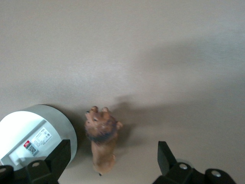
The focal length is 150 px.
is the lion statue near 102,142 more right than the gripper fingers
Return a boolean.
False

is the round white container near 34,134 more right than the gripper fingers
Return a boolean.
False

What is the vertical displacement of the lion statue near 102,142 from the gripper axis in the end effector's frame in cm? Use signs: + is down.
-1.1

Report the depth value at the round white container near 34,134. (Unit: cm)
22.0

